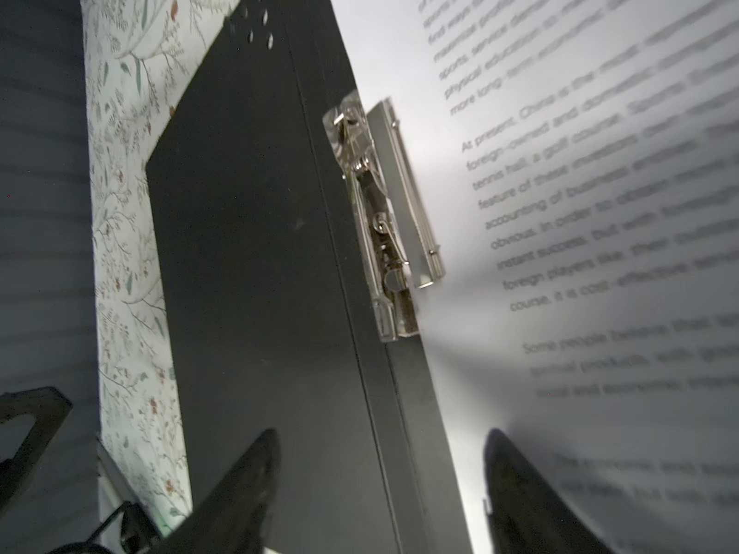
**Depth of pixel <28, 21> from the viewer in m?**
Depth: 0.460 m.

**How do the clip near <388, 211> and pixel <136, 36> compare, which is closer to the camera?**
The clip near <388, 211>, it seems.

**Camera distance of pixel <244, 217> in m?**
The depth is 0.193 m.

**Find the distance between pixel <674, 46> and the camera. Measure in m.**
About 0.071 m.

